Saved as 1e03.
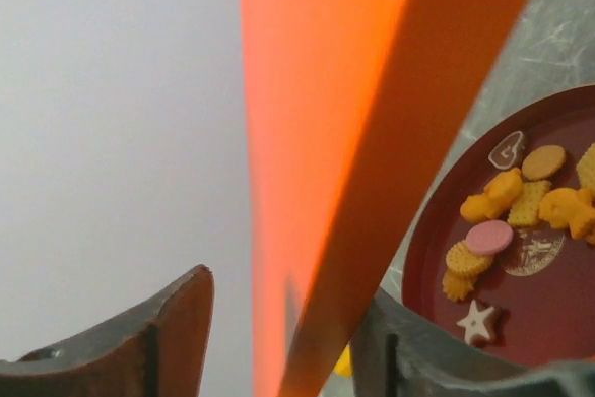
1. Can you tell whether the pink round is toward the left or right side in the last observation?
Right.
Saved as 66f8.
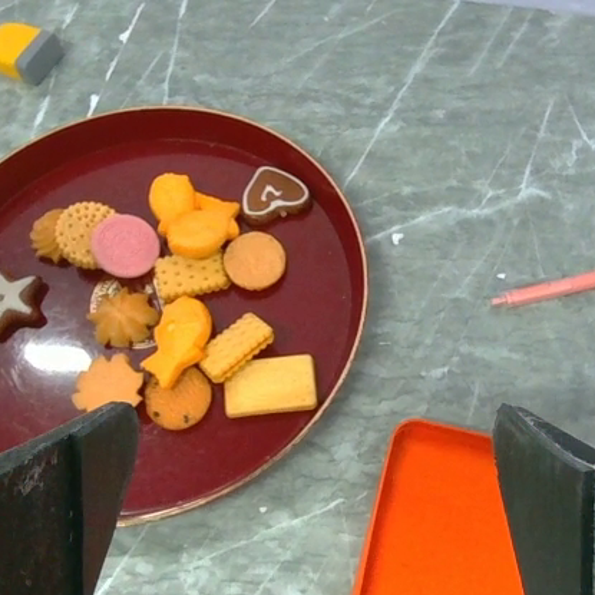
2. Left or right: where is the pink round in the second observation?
Left.
